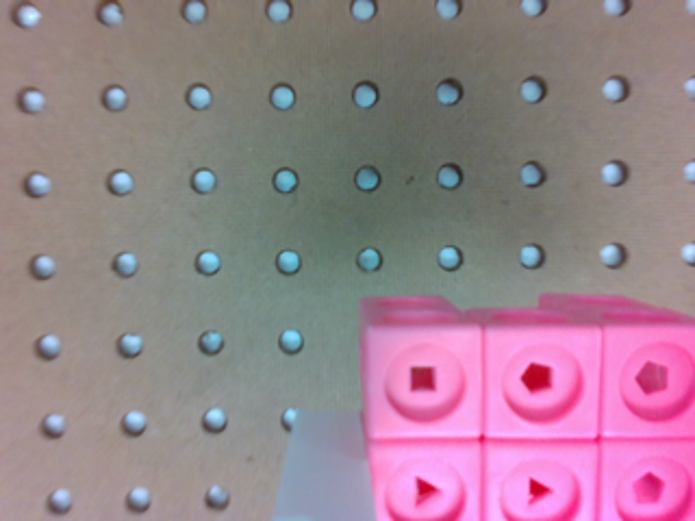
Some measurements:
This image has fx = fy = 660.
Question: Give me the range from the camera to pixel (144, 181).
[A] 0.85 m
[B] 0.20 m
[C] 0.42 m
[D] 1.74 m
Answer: B

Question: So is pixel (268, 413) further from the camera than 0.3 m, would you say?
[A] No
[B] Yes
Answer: A

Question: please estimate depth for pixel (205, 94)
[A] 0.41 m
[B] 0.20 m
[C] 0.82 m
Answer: B

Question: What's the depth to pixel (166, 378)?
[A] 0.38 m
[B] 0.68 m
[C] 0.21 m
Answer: C

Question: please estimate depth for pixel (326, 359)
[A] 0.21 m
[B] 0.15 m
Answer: A

